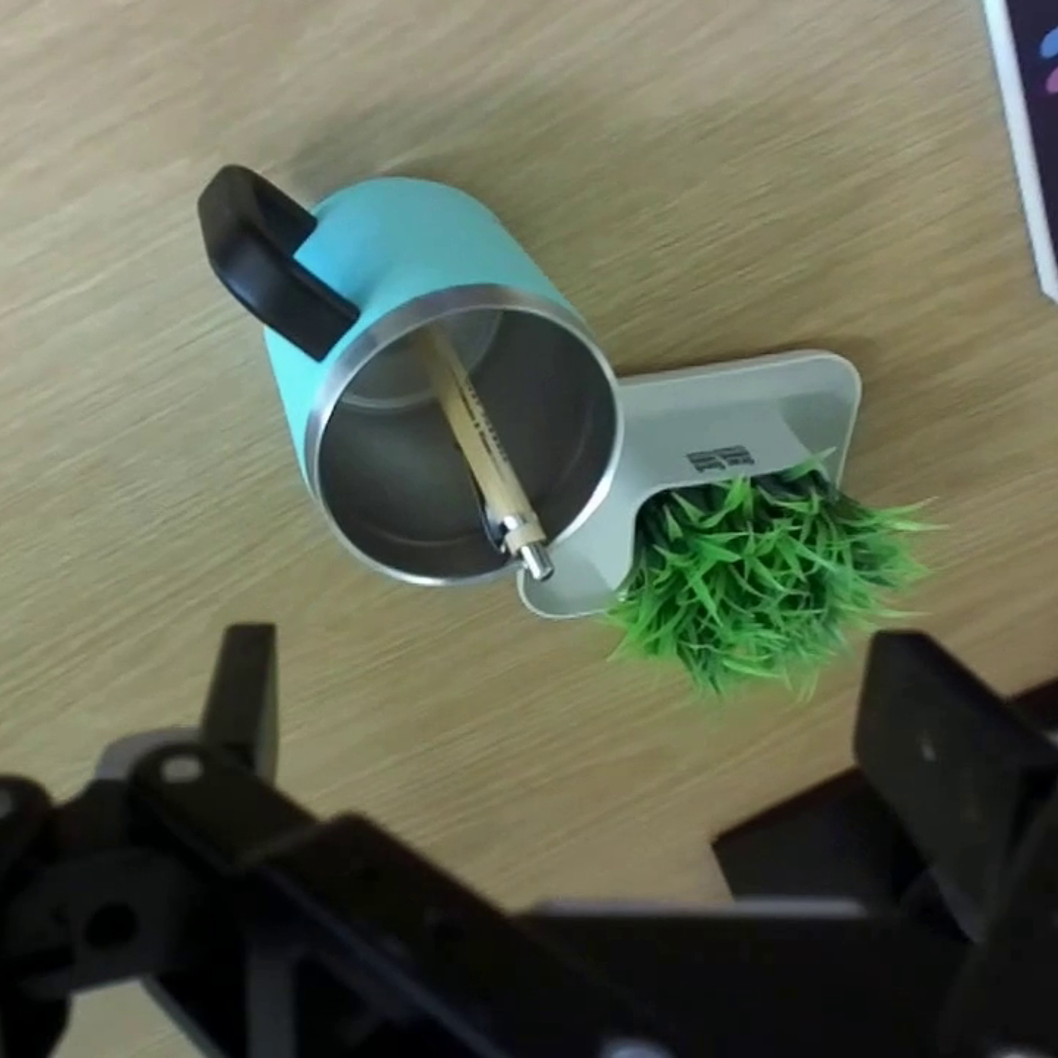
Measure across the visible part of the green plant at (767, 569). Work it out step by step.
Actual span ≈ 9.1 cm
Edge pixels: (711, 694), (816, 464)
Apparent span = sqrt((816 - 711)^2 + (694 - 464)^2) = 253 px
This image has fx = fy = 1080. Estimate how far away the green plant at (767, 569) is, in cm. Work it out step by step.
Depth = focal length * actual span / apparent span = 1080 * 9.1 / 253 = 38.8 cm
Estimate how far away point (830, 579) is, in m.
0.38
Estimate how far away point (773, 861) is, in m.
0.60
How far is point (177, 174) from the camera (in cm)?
34.2
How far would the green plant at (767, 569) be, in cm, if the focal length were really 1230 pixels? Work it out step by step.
Depth = focal length * actual span / apparent span = 1230 * 9.1 / 253 = 44.2 cm
